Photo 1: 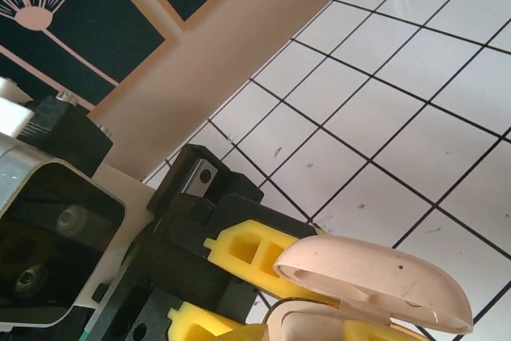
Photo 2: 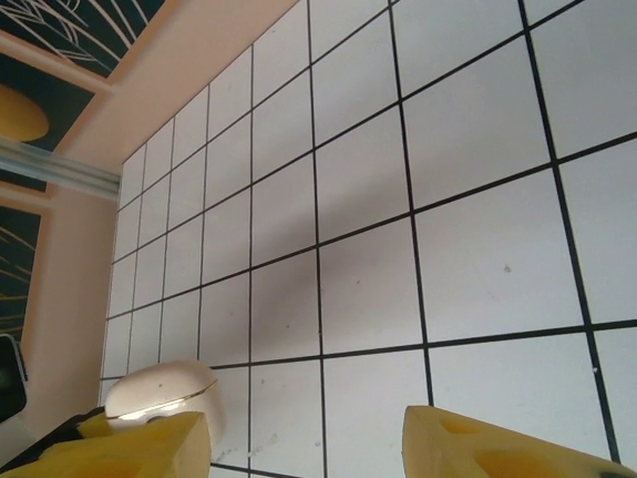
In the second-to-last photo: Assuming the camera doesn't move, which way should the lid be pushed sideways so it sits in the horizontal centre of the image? left
